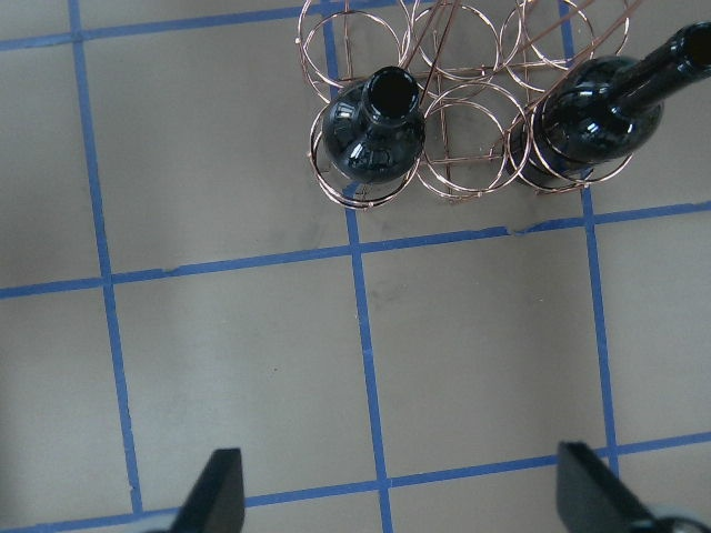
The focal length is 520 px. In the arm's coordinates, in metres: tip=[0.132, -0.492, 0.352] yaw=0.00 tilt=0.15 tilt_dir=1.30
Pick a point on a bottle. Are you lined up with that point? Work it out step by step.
Bottle: at (389, 150)
Where the gripper would land: (357, 335)
Error right in the image ≈ 0.017 m
Error up in the image ≈ 0.137 m
Image right, in the arm's axes = (cos(yaw), sin(yaw)) = (cos(0.00), sin(0.00)) = (1.000, 0.000)
Image up, in the arm's axes = (-sin(yaw), cos(yaw)) = (0.000, 1.000)
Move = error right × image right + error up × image up = 0.017 × (1.000, 0.000) + 0.137 × (0.000, 1.000) = (0.017, 0.137) m
New position = tip + move = (0.132, -0.492) + (0.017, 0.137) = (0.149, -0.355) m
Distance to move = √(0.017² + 0.137²) = 0.138 m
Lined up (within 0.02 m)? 0.138 ≥ 0.02, so no
